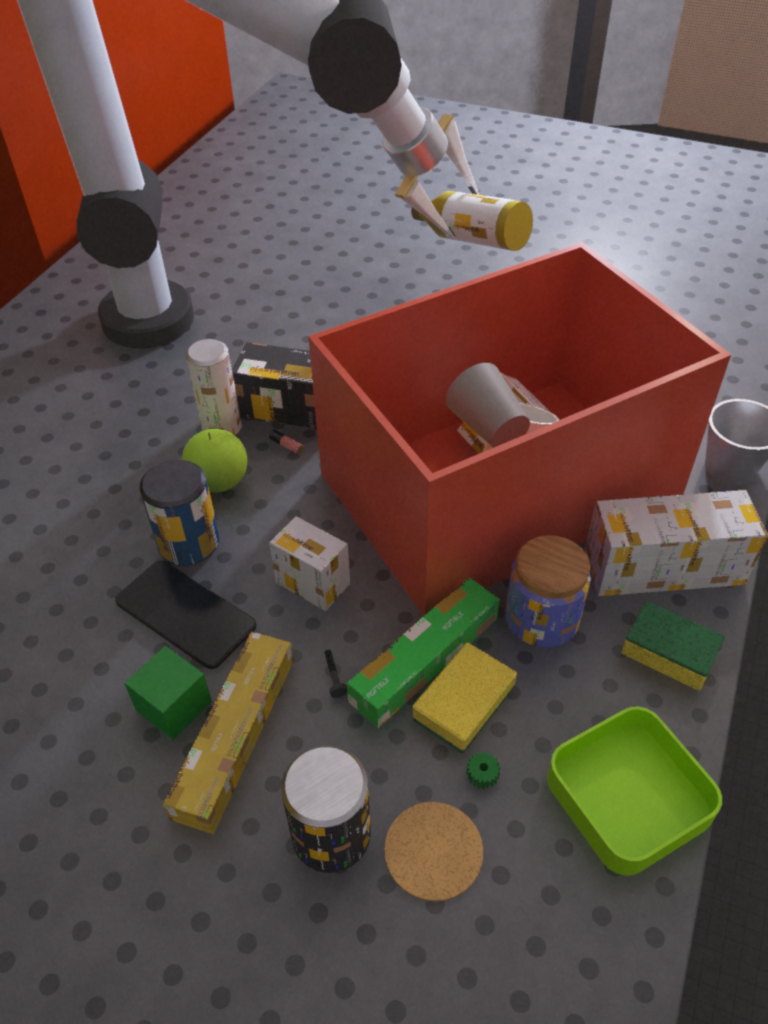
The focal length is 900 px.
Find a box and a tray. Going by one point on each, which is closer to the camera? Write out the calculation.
Box: at (673, 542), depth: about 96.6 cm
Tray: at (633, 790), depth: about 86.9 cm
Compare the depths: 86.9 < 96.6
Closer: tray
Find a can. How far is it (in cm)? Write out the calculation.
Pixel: (180, 511)
Edges: (165, 461), (196, 562)
Span in the image = sqrt((196 - 165)^2 + (562 - 461)^2) = 106 px
Actual span: about 12.5 cm
Distance = focal length * actual span / span in the image = 900 * 12.5 / 106 = 106.1 cm
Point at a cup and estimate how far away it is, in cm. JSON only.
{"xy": [739, 430], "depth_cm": 115.9}
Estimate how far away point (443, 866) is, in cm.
82.1
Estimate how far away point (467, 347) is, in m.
1.132
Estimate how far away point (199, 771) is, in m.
0.853
